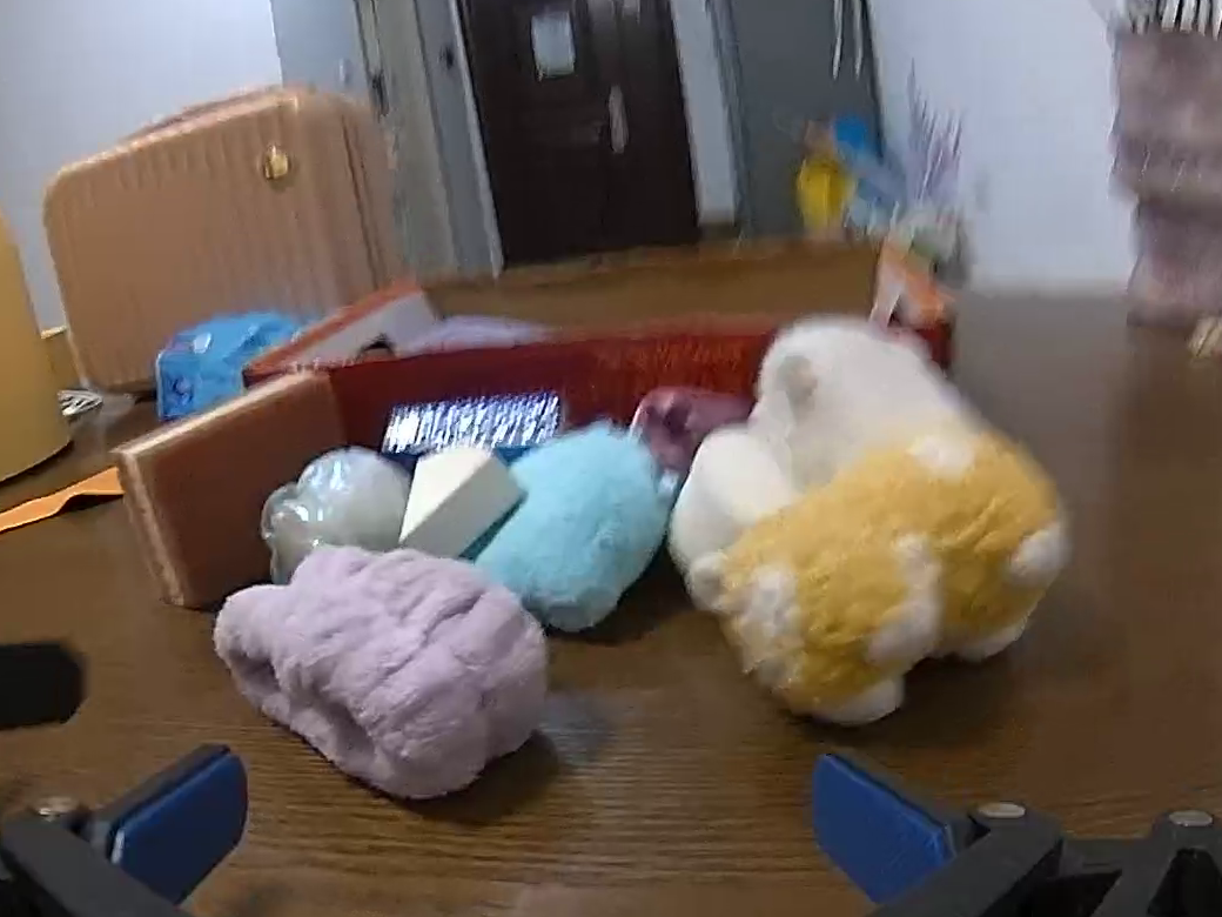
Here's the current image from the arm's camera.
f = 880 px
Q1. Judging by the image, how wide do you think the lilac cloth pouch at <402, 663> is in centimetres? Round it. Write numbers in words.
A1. eight centimetres

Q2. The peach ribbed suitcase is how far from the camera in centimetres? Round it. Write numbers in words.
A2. sixty-four centimetres

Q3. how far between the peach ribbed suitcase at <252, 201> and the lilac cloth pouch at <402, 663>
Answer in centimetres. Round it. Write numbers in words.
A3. fifty-six centimetres

